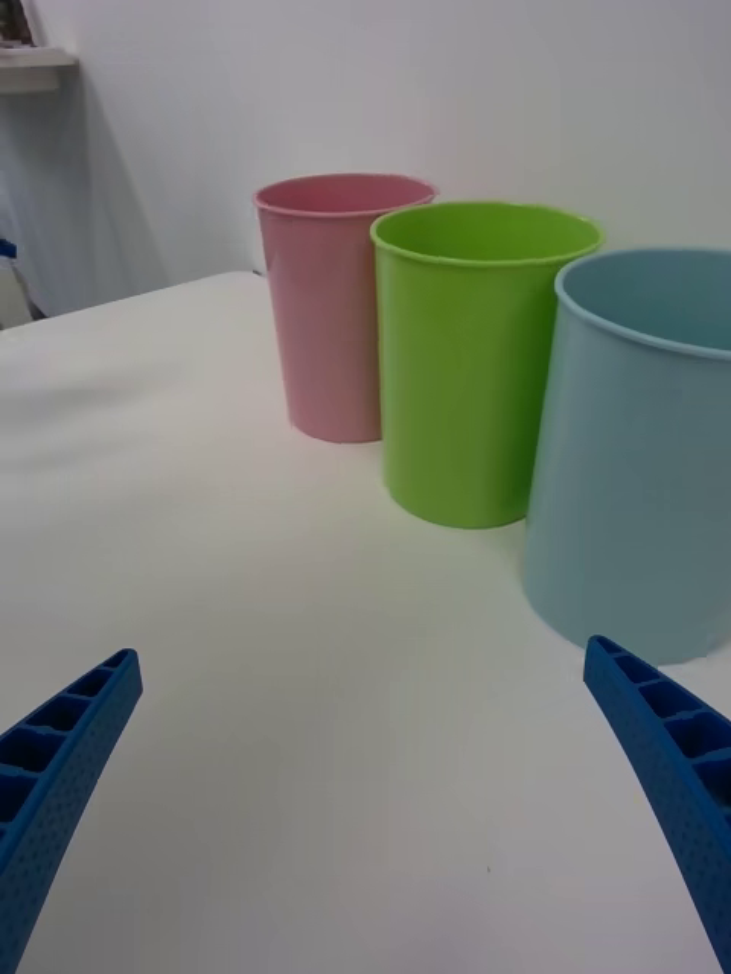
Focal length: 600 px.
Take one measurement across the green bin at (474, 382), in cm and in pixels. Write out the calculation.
Physical size ≈ 27.0 cm
Edge pixels: (485, 203), (485, 528)
Size in the image = 528 − 203 = 325 px
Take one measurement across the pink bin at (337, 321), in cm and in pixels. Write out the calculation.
Physical size ≈ 25.4 cm
Edge pixels: (292, 424), (350, 173)
Size in the image = √((350 − 292)² + (424 − 173)²) = 258 px
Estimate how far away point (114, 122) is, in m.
1.226
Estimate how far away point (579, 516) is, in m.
0.359
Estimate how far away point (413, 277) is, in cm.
38.6
